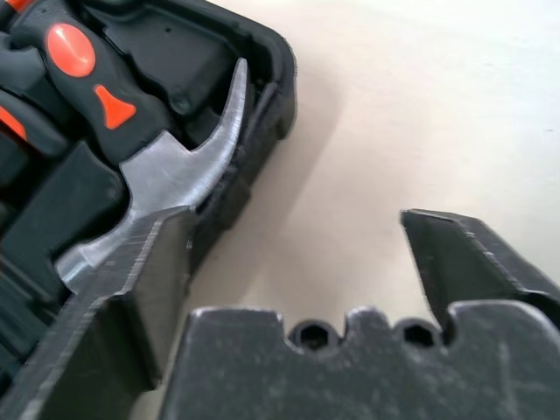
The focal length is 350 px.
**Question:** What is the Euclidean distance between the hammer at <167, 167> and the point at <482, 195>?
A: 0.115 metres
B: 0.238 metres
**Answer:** A

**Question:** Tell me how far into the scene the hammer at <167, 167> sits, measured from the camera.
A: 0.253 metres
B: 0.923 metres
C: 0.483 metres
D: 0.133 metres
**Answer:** D

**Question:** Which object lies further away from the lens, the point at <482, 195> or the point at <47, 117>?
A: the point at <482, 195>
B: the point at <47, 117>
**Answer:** B

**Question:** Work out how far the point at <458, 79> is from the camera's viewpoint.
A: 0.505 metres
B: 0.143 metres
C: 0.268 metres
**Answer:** B

